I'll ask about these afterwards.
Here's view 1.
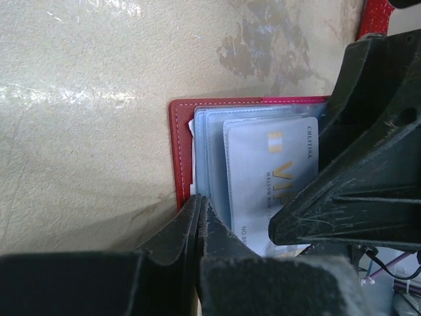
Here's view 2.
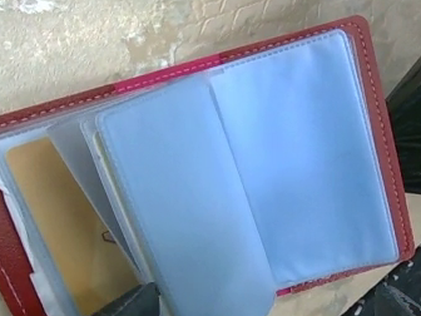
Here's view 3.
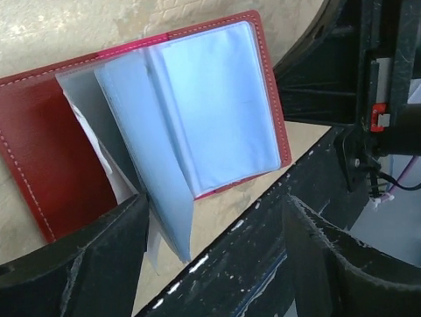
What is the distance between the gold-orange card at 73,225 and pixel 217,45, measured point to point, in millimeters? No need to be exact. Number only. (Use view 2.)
90
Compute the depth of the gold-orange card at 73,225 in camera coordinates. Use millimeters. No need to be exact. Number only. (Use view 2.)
160
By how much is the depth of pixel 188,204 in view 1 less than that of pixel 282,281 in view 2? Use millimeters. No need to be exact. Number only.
67
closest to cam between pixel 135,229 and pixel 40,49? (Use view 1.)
pixel 40,49
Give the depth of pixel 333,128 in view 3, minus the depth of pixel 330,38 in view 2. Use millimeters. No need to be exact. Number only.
173
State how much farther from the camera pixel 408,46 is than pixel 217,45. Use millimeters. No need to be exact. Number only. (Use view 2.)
59
